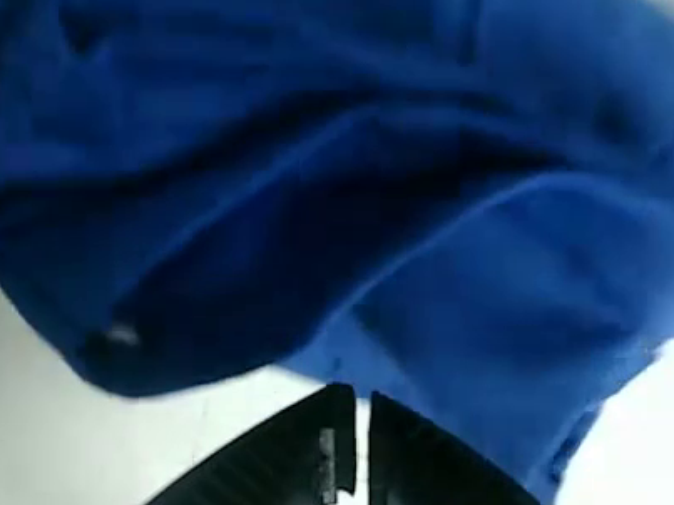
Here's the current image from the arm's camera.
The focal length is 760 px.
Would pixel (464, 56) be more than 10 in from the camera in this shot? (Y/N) N
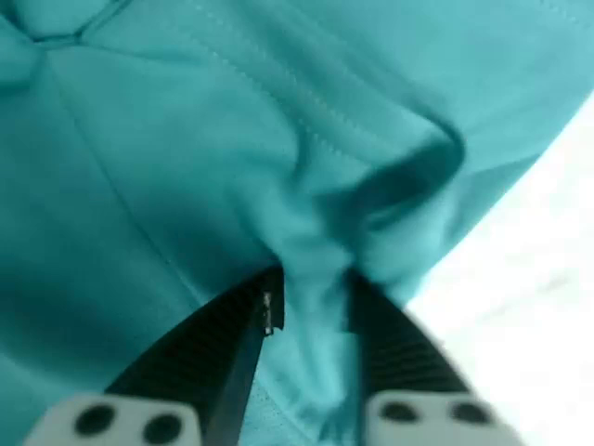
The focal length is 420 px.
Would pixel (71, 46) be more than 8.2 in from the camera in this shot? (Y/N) N
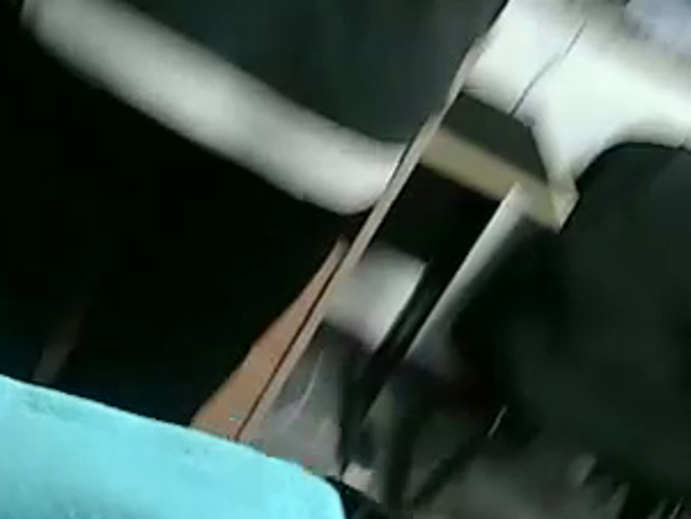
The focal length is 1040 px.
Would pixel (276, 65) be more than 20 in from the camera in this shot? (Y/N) Y
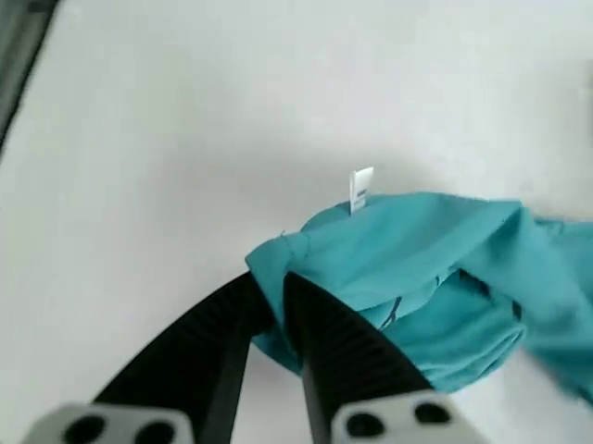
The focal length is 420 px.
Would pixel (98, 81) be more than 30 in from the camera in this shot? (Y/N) N
